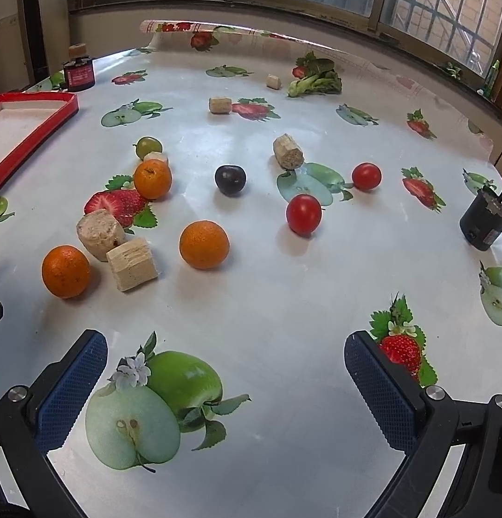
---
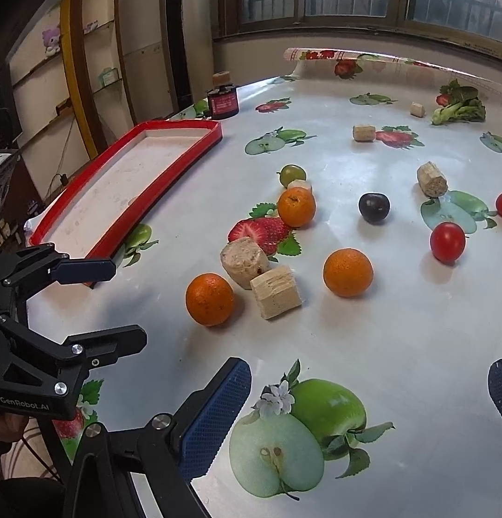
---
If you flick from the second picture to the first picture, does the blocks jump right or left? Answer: left
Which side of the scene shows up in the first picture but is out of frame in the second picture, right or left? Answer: right
